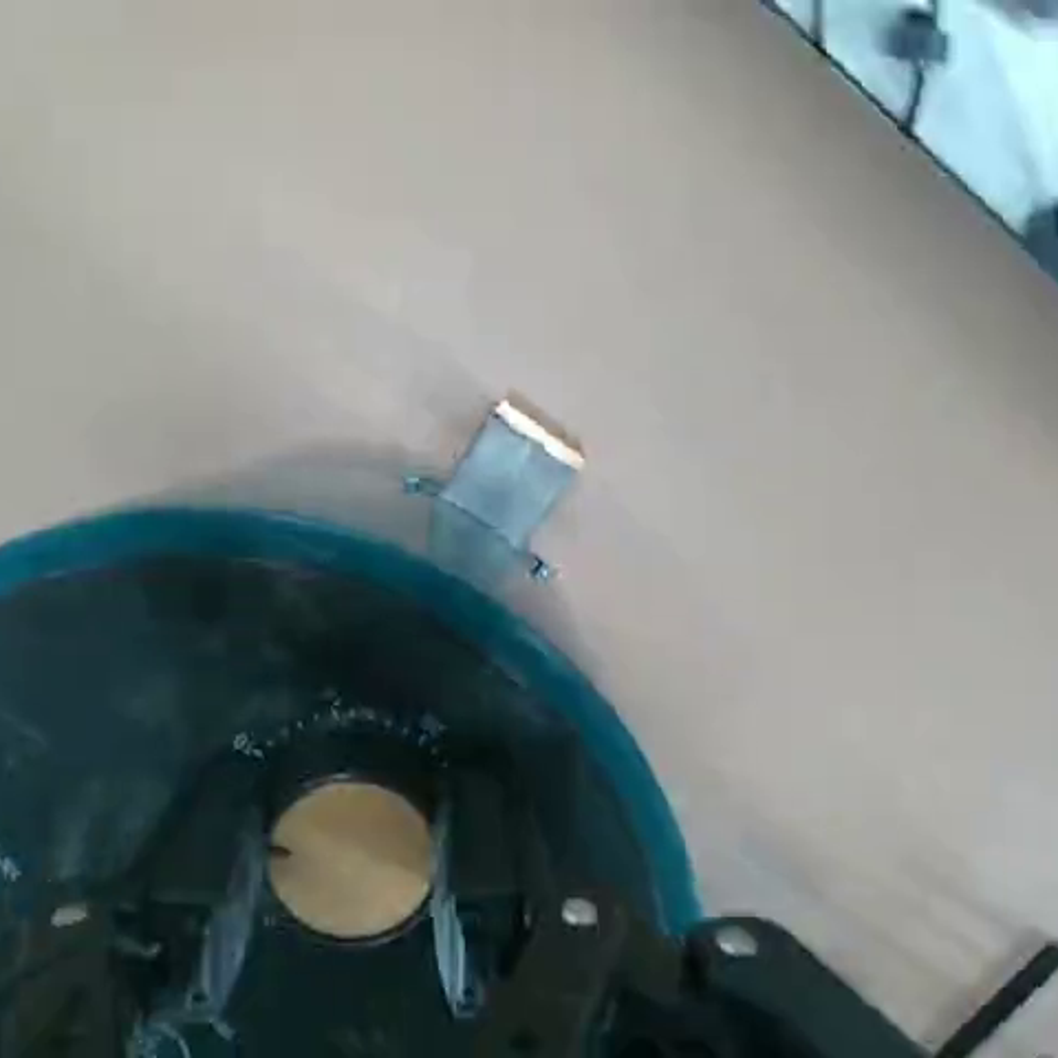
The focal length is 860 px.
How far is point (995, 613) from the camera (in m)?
0.425
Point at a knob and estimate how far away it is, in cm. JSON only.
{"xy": [349, 856], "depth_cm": 15.3}
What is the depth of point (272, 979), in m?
0.176
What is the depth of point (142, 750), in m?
0.172
